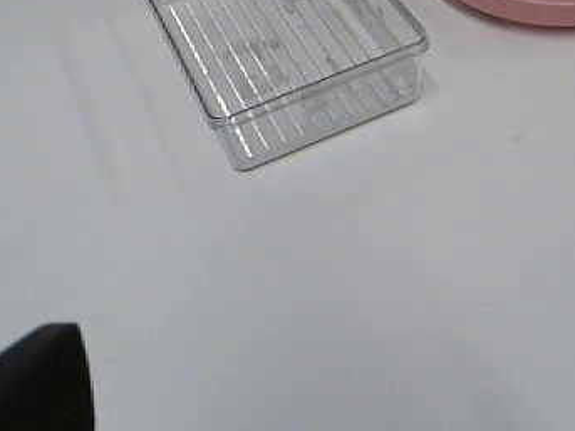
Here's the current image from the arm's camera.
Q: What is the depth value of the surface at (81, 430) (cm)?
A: 12.2 cm
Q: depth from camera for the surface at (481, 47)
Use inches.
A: 20.2 in
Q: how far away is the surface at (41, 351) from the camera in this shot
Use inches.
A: 4.3 in
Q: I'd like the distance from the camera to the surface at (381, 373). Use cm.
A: 39.0 cm
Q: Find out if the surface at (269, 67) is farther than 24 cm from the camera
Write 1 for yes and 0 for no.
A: 1
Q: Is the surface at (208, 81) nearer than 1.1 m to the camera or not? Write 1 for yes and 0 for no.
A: 1
